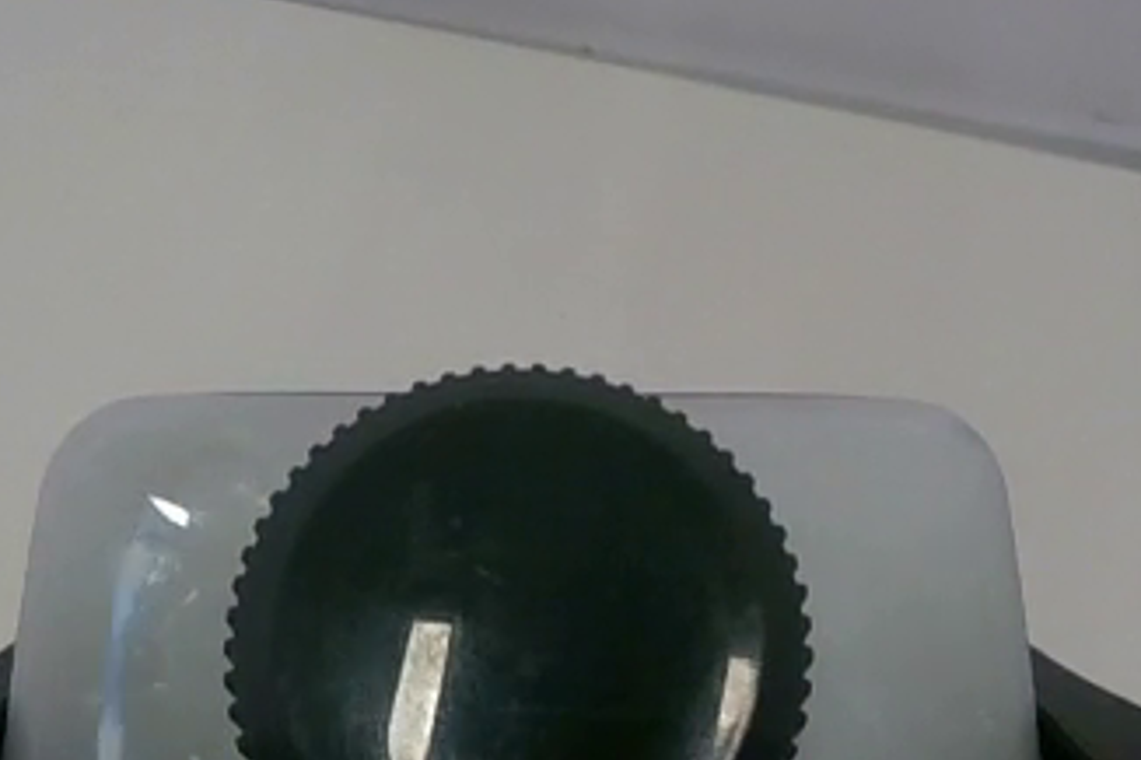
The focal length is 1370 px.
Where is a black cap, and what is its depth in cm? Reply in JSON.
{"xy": [519, 646], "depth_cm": 8.1}
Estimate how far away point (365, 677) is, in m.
0.081
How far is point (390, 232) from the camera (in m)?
0.646
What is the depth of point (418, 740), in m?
0.079
